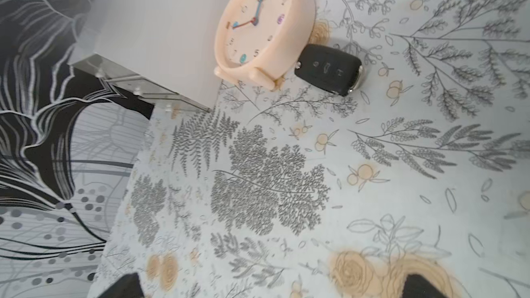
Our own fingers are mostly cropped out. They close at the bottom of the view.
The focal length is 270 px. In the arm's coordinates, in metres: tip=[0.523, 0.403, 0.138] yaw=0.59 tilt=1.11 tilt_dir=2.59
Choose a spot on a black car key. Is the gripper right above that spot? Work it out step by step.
Black car key: pixel (329, 68)
Spot straight below the gripper: (388, 290)
Gap right in the image ≈ -0.010 m
Gap up in the image ≈ 0.156 m
Image right, in the arm's axes = (cos(yaw), sin(yaw)) = (cos(0.59), sin(0.59)) = (0.831, 0.556)
Image up, in the arm's axes = (-sin(yaw), cos(yaw)) = (-0.556, 0.831)
Move = gap right × image right + gap up × image up = -0.010 × (0.831, 0.556) + 0.156 × (-0.556, 0.831) = (-0.095, 0.124) m
Goal = tip + move = (0.523, 0.403) + (-0.095, 0.124) = (0.428, 0.527) m
Distance to move = √((-0.095)² + 0.124²) = 0.156 m
Lined up (within 0.02 m)? 0.156 ≥ 0.02, so no
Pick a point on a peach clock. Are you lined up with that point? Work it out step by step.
Peach clock: pixel (268, 18)
Spot straight below the gripper: (388, 290)
Gap right in the image ≈ -0.066 m
Gap up in the image ≈ 0.241 m
Image right, in the arm's axes = (cos(yaw), sin(yaw)) = (cos(0.59), sin(0.59)) = (0.831, 0.556)
Image up, in the arm's axes = (-sin(yaw), cos(yaw)) = (-0.556, 0.831)
Move = gap right × image right + gap up × image up = -0.066 × (0.831, 0.556) + 0.241 × (-0.556, 0.831) = (-0.189, 0.164) m
Goal = tip + move = (0.523, 0.403) + (-0.189, 0.164) = (0.334, 0.567) m
Distance to move = √((-0.189)² + 0.164²) = 0.250 m
Lined up (within 0.02 m)? 0.250 ≥ 0.02, so no
